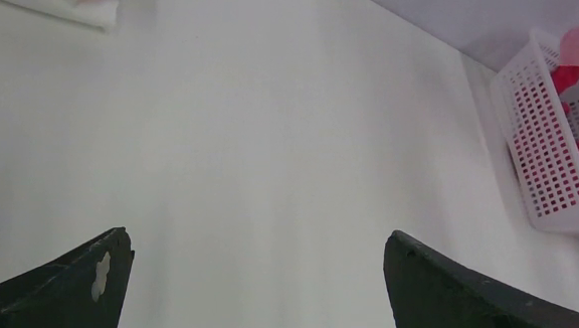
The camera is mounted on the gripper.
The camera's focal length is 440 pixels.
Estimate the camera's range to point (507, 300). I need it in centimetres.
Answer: about 8.9 cm
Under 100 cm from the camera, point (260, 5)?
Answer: yep
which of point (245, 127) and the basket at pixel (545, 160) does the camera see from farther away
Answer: the basket at pixel (545, 160)
